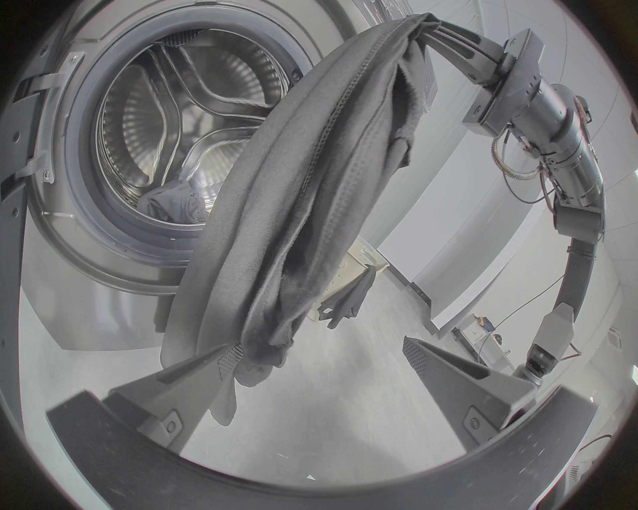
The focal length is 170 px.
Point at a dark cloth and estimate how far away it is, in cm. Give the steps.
Position in the image: (344, 303)
Endpoints: (326, 319), (374, 281)
Size in the image = √((374 - 326)² + (319 - 281)²) = 61 px
Physical size ≈ 23.6 cm
Distance = focal length · physical size / size in the image = 170 · 23.6 / 61 = 65.8 cm
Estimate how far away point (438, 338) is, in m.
1.435
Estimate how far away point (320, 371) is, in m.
0.533
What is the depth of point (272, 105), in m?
0.364
